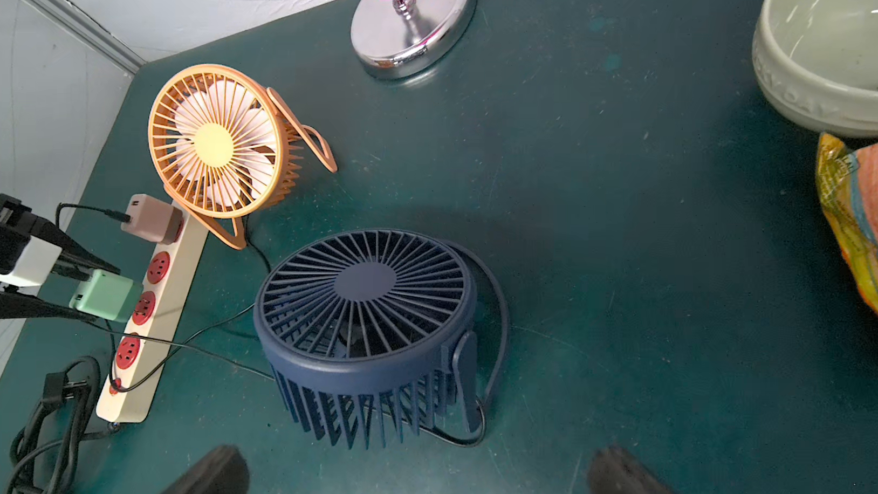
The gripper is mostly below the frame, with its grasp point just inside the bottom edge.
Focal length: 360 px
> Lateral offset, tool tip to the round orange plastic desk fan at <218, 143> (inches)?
Left 7.4in
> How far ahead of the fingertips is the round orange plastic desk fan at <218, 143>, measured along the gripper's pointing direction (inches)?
11.8in
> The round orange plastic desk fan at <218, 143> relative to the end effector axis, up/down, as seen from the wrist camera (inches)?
Up 1.1in
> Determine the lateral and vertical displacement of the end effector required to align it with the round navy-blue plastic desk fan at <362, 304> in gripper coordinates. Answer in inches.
Left 1.1in / down 0.9in
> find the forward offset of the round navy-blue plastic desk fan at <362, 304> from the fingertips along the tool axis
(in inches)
4.4in
